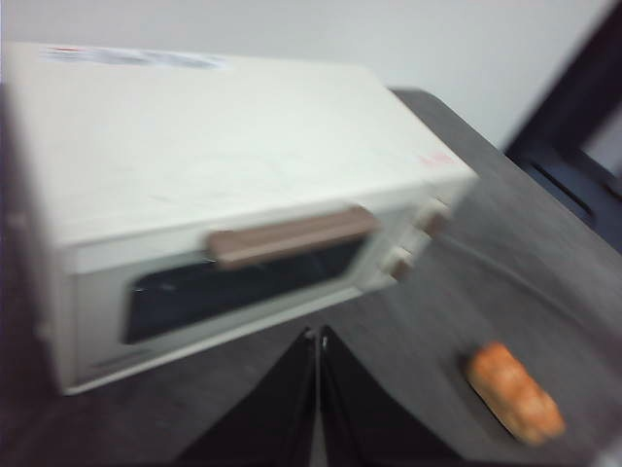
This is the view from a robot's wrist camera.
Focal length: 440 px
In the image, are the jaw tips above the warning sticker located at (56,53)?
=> Nope.
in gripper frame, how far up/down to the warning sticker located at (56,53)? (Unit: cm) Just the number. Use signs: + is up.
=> +8.1
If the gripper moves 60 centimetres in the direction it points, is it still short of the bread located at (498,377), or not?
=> Nope.
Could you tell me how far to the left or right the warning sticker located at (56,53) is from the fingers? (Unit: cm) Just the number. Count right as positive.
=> -19.9
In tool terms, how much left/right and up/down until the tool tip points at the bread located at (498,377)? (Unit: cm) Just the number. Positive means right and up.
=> (+19.5, -24.4)
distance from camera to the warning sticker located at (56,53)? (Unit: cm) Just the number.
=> 33.5
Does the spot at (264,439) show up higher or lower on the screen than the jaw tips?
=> Lower.
